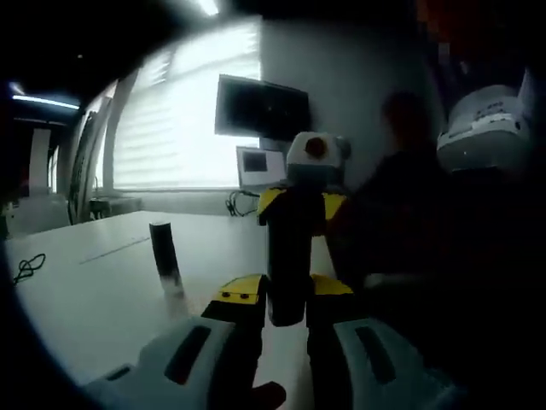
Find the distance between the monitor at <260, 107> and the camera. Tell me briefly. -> 36.6 inches.
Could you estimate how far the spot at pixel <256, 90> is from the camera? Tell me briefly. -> I'd say 35.4 inches.
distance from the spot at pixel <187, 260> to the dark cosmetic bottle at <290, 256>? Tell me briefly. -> Somewhere around 14.1 inches.
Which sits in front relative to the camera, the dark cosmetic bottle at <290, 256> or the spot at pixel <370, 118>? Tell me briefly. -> The dark cosmetic bottle at <290, 256>, I think.
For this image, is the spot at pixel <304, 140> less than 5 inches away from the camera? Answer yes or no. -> no
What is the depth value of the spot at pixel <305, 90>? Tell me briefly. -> The depth is 44.2 inches.
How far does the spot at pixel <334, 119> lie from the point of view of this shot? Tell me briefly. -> Estimated at 43.9 inches.
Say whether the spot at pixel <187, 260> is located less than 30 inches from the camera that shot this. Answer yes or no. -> yes
